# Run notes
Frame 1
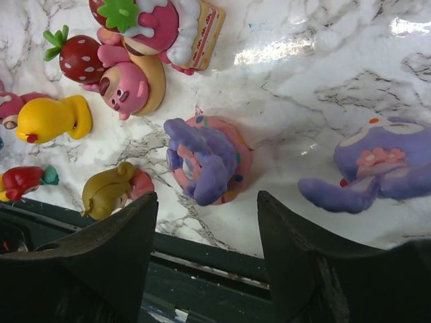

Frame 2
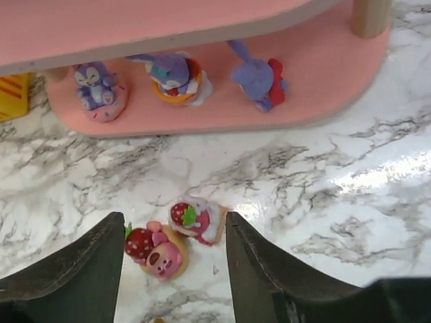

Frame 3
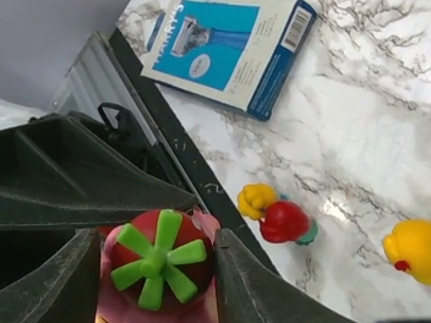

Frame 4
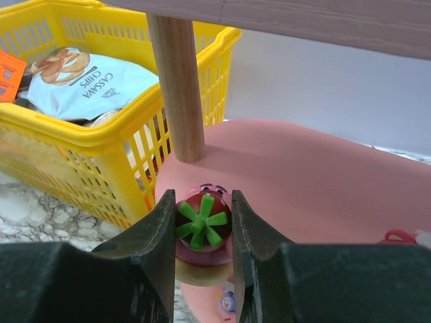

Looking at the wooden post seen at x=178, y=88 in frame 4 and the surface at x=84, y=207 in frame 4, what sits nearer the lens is the wooden post seen at x=178, y=88 in frame 4.
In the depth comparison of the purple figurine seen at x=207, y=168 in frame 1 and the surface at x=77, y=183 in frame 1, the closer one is the purple figurine seen at x=207, y=168 in frame 1.
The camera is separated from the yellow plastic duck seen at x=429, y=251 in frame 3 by 295 mm.
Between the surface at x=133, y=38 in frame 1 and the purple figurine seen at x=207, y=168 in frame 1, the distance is 82 mm.
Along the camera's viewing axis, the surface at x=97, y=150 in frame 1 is 259 mm out.
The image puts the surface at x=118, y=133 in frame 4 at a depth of 221 mm.
